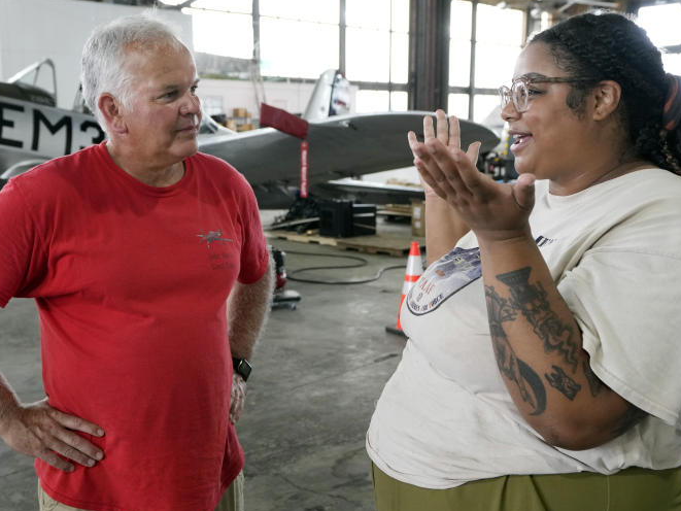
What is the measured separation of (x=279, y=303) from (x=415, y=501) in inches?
165

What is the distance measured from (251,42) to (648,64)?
71.7 ft

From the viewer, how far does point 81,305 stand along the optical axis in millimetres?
1242

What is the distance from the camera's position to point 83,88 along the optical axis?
1.37m

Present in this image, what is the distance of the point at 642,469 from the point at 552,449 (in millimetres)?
151

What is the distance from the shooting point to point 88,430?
1.25 metres

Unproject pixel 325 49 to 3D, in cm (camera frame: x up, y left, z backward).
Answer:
(728, 56, -2356)

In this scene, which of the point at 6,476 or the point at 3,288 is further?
the point at 6,476

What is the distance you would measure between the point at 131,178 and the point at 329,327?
3.64 meters

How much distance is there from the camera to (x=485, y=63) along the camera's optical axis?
2851 cm

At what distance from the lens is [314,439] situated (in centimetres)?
301

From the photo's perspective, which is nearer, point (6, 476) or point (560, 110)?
point (560, 110)

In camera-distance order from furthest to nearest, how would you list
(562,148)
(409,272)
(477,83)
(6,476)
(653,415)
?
(477,83) > (409,272) > (6,476) > (562,148) > (653,415)

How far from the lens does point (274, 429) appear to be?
10.2 feet

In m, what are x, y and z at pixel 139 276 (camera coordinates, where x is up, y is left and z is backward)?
(-0.04, 0.38, -1.25)

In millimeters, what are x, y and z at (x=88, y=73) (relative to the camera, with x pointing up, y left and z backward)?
(382, 531, -1368)

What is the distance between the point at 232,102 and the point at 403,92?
8364 millimetres

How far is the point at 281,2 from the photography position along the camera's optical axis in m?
22.1

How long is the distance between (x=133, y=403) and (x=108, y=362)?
9 centimetres

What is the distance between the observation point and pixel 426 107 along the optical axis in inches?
385

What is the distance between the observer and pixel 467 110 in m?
27.9

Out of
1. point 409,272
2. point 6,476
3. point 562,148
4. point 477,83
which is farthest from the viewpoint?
point 477,83

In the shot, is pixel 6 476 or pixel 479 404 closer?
pixel 479 404
